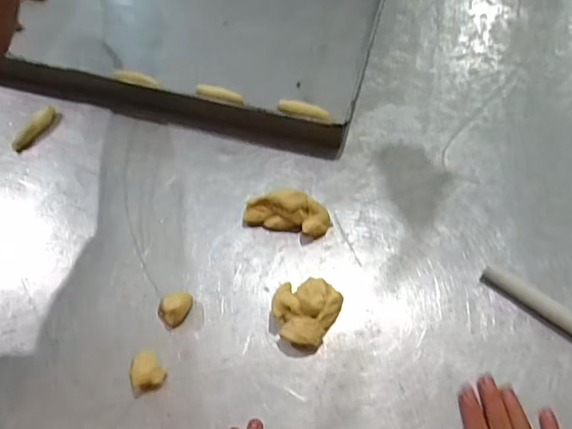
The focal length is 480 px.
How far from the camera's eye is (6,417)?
1.548 feet

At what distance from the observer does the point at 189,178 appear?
596 mm

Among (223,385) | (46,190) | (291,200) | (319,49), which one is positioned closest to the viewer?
(223,385)

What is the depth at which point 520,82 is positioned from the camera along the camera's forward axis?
26.06 inches

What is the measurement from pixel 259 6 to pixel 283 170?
0.301 metres

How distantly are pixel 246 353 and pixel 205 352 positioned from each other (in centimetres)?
4.3

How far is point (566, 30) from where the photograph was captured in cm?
70.0

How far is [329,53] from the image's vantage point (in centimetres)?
68.0

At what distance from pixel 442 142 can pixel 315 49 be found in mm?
226

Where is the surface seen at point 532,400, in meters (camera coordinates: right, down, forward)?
(0.240, 0.181, 0.468)

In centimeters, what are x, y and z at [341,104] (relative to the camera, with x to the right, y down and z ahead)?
(7.2, -14.3, 62.9)

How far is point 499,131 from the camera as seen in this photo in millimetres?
623

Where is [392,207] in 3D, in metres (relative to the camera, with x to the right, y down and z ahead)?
(0.127, -0.008, 0.575)

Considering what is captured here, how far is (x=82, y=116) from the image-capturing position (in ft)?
2.143

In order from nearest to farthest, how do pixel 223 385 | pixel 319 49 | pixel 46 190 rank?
pixel 223 385 → pixel 46 190 → pixel 319 49

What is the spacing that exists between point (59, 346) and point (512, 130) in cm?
59.8

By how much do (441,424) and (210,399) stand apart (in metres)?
0.227

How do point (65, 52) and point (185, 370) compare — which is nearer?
point (185, 370)

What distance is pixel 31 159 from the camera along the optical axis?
619 mm

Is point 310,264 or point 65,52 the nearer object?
point 310,264

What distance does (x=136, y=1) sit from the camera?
0.749m

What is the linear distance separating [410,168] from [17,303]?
48.1cm

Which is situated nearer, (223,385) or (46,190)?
(223,385)
